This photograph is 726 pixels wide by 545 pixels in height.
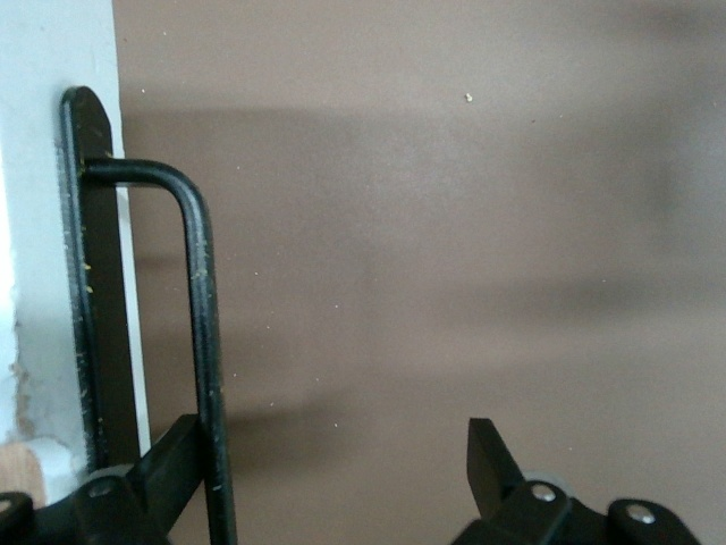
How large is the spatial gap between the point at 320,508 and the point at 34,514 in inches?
8.97

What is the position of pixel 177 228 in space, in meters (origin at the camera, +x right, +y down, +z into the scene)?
(-0.118, -0.030, 0.274)

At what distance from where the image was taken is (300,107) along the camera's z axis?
280 millimetres

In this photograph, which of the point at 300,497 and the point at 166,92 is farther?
the point at 300,497

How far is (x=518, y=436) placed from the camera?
0.316m

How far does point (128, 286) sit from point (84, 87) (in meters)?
0.067

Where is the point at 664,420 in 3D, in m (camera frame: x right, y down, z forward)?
(0.227, 0.109, 0.332)

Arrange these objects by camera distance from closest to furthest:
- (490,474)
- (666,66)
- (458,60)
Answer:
(490,474)
(458,60)
(666,66)

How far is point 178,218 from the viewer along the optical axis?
10.77 inches

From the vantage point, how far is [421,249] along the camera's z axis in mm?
297

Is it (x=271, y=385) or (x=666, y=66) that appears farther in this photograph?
(x=666, y=66)

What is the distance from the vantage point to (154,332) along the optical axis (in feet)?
0.904

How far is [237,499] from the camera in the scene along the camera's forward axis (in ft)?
0.950

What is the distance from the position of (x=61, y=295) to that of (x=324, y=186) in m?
0.182

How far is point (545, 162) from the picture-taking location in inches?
12.02

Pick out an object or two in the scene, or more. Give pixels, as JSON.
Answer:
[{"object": "handle", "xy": [203, 341]}]

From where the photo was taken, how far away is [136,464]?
0.389 ft

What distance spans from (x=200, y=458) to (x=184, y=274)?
6.30 inches
